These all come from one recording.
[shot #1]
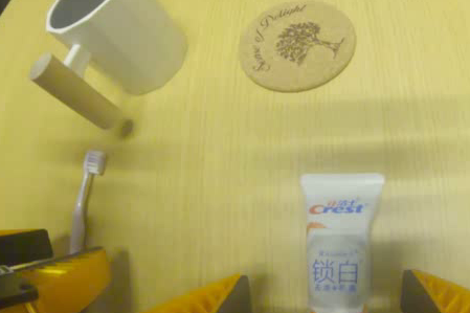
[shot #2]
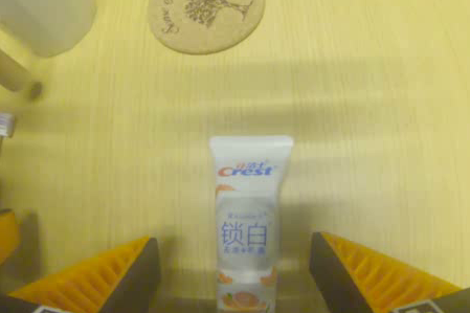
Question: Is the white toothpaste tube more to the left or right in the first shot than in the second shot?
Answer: right

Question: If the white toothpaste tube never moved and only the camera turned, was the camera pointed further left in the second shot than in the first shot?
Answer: no

